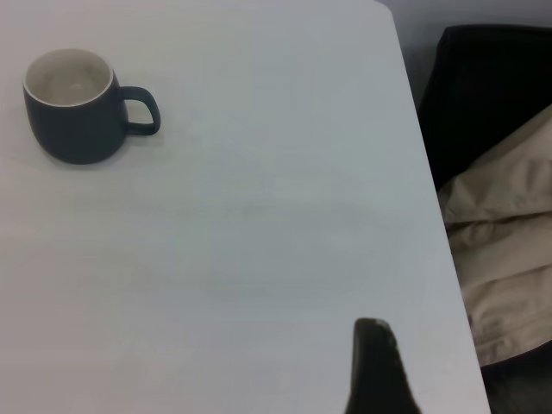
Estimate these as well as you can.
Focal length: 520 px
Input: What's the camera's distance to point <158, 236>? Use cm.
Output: Looks like 52.5 centimetres.
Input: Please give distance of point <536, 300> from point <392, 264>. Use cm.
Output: Approximately 20.9 centimetres.
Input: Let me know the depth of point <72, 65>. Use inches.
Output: It's 21.1 inches away.
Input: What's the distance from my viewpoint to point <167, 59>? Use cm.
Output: Somewhere near 64.9 centimetres.
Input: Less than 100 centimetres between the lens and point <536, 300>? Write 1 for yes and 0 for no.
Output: 1
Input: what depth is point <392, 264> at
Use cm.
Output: 54.7 centimetres.
